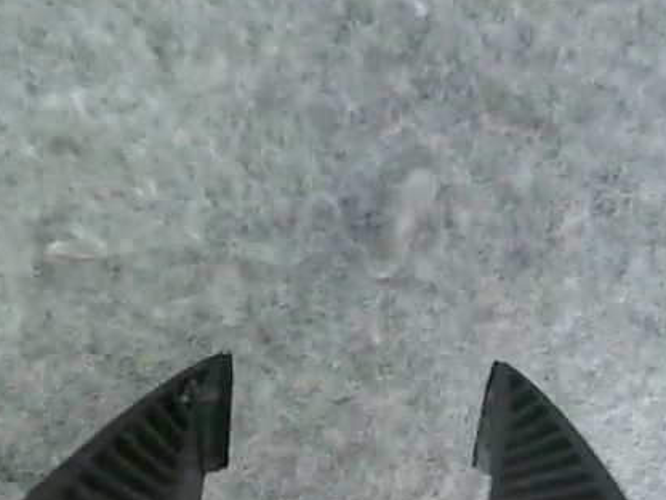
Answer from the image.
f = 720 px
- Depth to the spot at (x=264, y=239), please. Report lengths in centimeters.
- 15.8 centimeters, roughly.
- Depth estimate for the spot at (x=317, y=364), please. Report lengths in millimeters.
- Roughly 166 millimeters from the viewpoint.
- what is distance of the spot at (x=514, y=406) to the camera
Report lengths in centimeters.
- The camera is 12.1 centimeters from the spot at (x=514, y=406).
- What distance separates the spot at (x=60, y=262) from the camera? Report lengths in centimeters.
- Roughly 14.9 centimeters from the viewpoint.
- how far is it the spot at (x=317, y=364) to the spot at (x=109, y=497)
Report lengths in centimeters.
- My estimate is 7.7 centimeters.
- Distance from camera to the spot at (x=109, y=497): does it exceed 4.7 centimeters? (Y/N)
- Y
